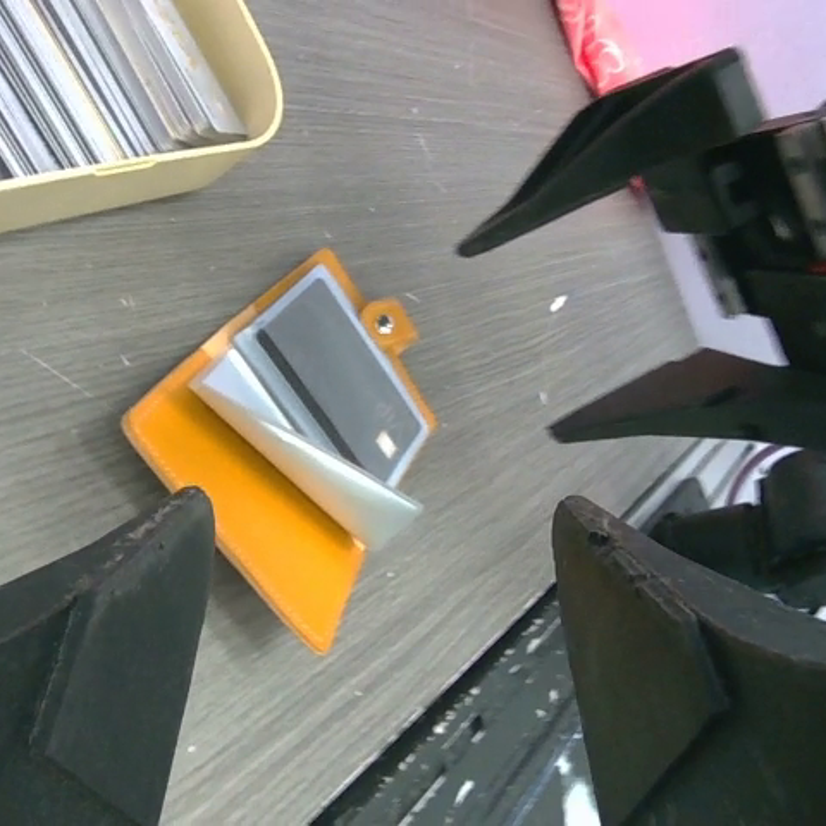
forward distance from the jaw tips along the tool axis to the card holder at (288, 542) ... 4.9cm
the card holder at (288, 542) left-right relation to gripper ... left
